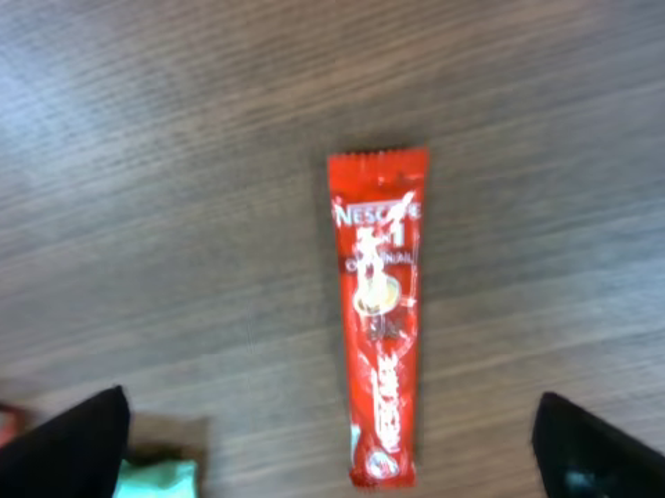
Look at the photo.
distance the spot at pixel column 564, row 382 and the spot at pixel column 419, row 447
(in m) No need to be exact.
Roughly 0.07 m.
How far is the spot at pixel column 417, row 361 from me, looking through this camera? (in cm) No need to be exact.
Roughly 19 cm.
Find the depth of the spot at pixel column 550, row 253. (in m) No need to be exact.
Roughly 0.18 m.
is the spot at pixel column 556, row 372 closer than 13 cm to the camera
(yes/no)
No.
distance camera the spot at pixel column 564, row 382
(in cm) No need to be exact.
Roughly 20 cm.
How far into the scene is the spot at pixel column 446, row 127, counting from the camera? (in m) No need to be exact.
Roughly 0.16 m.
